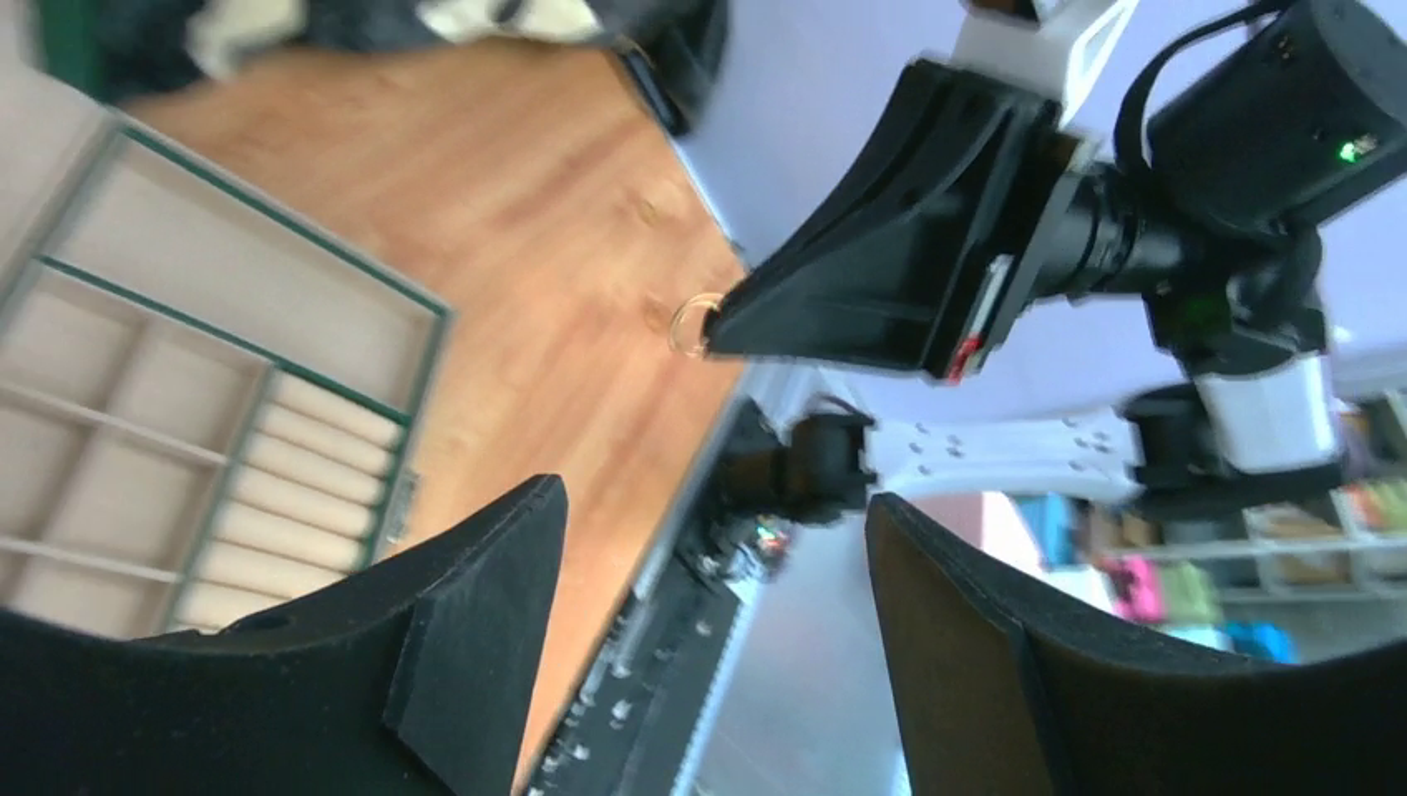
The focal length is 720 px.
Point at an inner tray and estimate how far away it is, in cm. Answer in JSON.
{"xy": [236, 272], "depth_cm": 32.7}
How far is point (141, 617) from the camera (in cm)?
26.9
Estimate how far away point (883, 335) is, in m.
0.26
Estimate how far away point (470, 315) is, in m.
0.48
